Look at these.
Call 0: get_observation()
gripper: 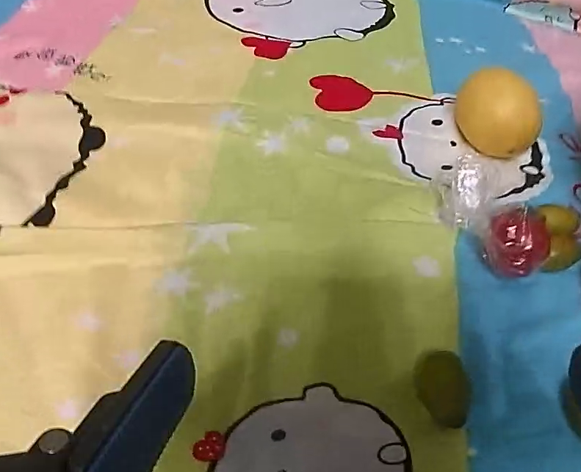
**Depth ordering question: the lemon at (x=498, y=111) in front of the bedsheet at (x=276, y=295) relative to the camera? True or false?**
False.

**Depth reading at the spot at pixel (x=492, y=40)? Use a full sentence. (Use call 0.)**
The spot at pixel (x=492, y=40) is at a depth of 35.5 centimetres.

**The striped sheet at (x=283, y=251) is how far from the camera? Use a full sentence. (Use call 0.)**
The distance from the camera to the striped sheet at (x=283, y=251) is 20.1 centimetres.

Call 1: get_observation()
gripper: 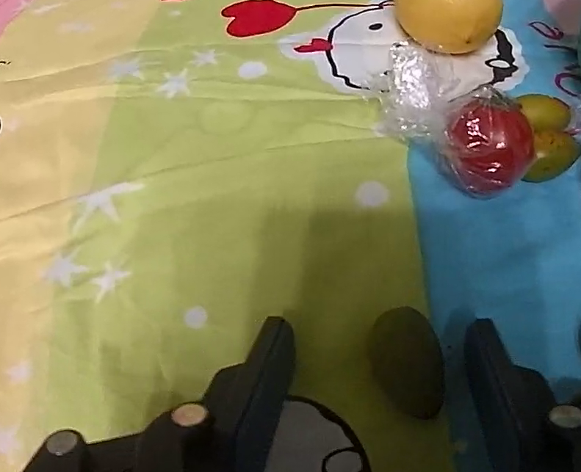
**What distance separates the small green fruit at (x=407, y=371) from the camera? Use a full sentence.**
Seen from the camera, the small green fruit at (x=407, y=371) lies at a depth of 11.2 centimetres.

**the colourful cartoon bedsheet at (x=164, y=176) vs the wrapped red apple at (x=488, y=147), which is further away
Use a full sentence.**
In terms of distance to the camera, between the colourful cartoon bedsheet at (x=164, y=176) and the wrapped red apple at (x=488, y=147) the larger belongs to the colourful cartoon bedsheet.

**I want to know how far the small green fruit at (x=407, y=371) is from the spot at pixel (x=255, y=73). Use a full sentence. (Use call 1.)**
The straight-line distance between the small green fruit at (x=407, y=371) and the spot at pixel (x=255, y=73) is 14.4 centimetres.

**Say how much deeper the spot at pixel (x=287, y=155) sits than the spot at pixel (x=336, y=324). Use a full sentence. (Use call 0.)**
Relative to the spot at pixel (x=336, y=324), the spot at pixel (x=287, y=155) is further back by 5.8 centimetres.

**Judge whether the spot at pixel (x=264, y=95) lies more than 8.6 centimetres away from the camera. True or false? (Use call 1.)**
True.

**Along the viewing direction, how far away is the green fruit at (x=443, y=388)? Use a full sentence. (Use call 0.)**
The range from the camera to the green fruit at (x=443, y=388) is 15.7 centimetres.

